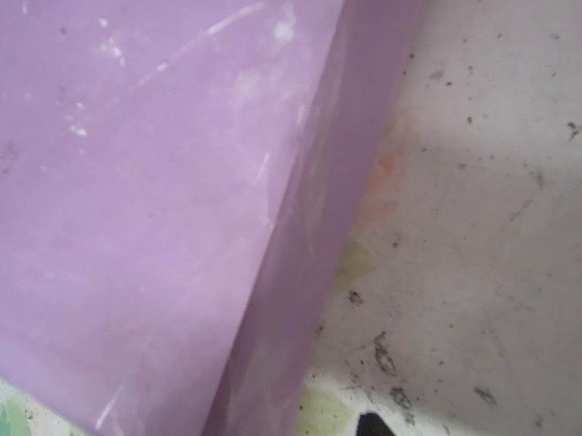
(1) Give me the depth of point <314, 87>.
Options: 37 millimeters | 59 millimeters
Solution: 59 millimeters
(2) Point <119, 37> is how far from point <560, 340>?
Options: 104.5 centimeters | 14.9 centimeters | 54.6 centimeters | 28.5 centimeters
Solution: 14.9 centimeters
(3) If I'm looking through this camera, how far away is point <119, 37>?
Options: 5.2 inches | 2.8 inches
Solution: 2.8 inches
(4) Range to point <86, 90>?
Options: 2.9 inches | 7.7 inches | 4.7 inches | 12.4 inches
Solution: 2.9 inches
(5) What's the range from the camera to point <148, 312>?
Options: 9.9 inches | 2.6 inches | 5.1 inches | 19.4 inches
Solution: 2.6 inches
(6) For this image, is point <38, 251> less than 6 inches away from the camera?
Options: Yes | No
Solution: Yes
